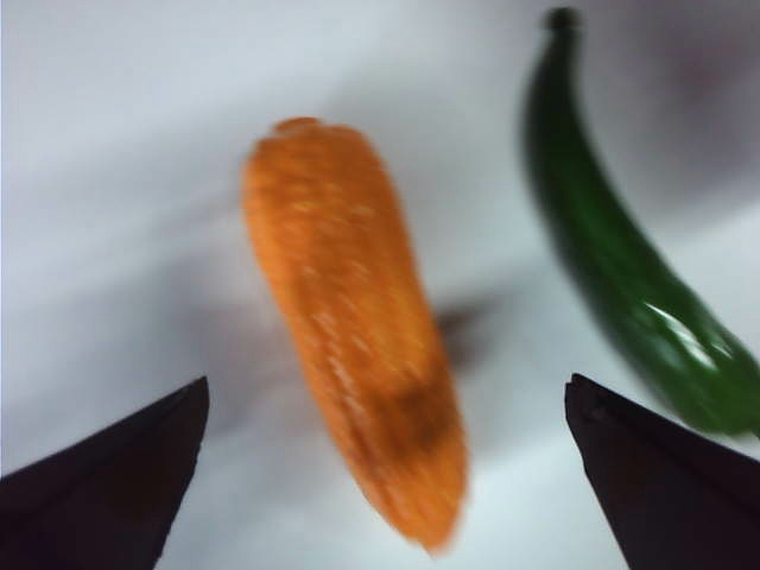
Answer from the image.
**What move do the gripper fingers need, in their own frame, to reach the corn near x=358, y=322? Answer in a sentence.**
Head 0.8 cm to the left, 1.2 cm up and 1.7 cm forward.

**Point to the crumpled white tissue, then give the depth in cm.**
I can't find the crumpled white tissue in this picture.

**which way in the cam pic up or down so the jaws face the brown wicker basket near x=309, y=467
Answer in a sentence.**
The camera can't see the brown wicker basket from here.

